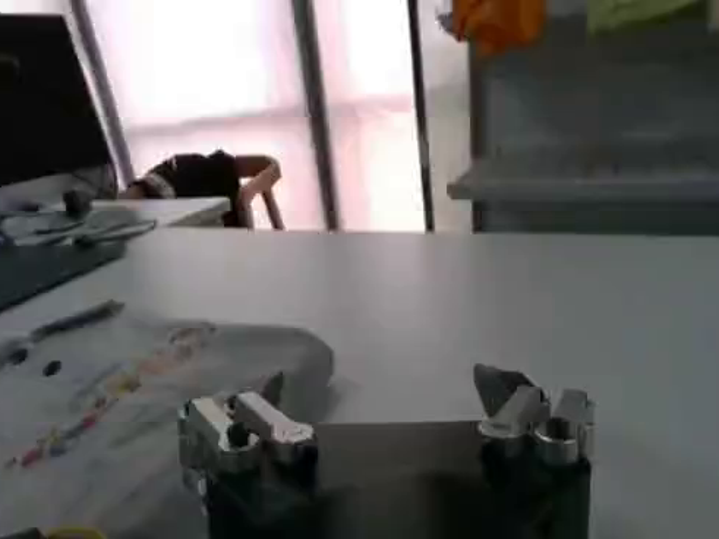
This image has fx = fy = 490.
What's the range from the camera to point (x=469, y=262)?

1.7 ft

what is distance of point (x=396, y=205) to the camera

6.2 ft

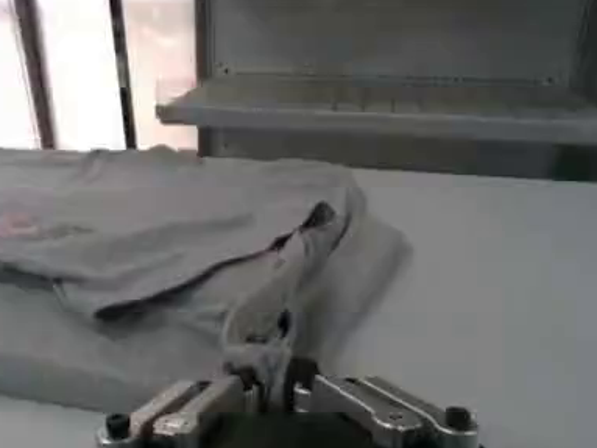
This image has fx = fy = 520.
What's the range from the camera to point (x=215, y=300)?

0.9 ft

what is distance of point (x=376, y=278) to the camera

1.0 ft

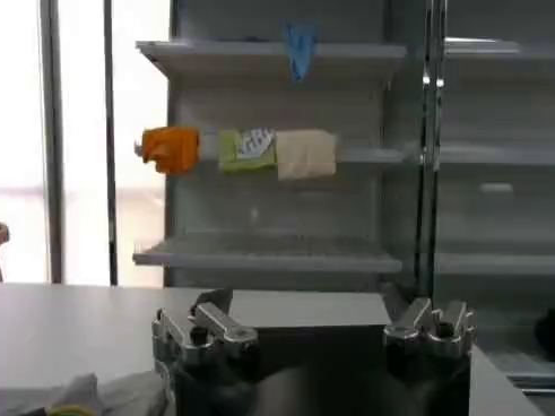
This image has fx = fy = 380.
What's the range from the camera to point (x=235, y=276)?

5.3 ft

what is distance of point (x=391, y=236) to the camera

4.6 ft

